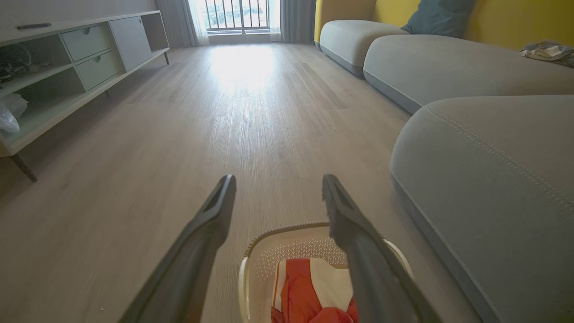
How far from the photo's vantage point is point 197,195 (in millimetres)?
765

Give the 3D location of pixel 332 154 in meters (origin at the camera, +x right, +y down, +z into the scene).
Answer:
(0.207, -0.001, 0.957)

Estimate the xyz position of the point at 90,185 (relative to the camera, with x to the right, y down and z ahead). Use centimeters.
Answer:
(-73.5, 11.8, 81.0)

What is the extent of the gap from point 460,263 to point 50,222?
1.154 m

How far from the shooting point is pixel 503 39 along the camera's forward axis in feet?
3.688

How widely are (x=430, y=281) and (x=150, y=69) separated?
2.606 meters

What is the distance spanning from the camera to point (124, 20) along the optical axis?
4.518 ft

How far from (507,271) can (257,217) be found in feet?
1.877

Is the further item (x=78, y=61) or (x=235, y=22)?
(x=235, y=22)

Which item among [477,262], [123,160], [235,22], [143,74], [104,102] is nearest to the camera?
[477,262]

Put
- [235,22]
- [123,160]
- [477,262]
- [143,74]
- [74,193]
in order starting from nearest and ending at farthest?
1. [477,262]
2. [74,193]
3. [123,160]
4. [143,74]
5. [235,22]

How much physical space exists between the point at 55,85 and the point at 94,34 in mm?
349

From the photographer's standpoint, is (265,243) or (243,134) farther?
(243,134)

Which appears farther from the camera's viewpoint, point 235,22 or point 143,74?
point 235,22

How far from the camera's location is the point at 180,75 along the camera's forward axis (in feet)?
6.332

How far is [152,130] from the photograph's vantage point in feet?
3.757

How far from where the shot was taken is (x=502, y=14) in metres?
1.118

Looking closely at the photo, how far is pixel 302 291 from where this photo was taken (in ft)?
1.428

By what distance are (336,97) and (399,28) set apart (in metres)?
0.871

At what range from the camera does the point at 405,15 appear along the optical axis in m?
1.895

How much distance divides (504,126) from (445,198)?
0.599 ft

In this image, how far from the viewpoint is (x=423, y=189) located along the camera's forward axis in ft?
1.806

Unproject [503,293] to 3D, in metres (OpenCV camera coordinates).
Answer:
(0.376, 0.239, 0.351)
